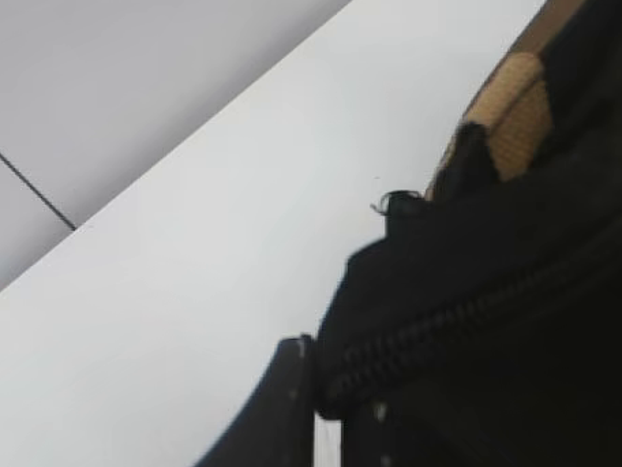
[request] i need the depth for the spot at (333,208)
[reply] 346 millimetres.
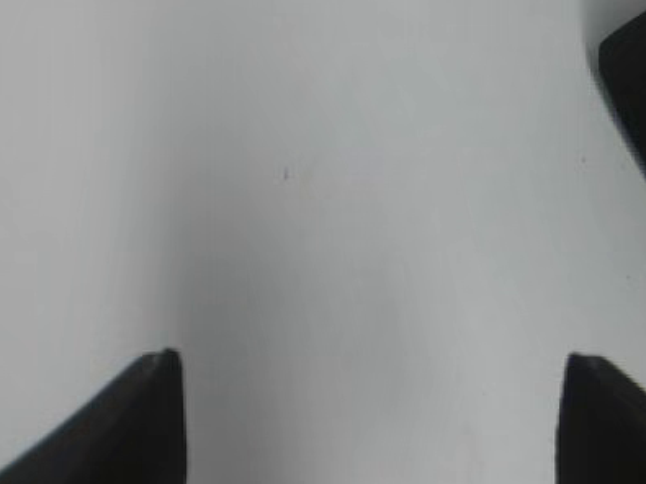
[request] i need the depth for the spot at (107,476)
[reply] 92 millimetres.
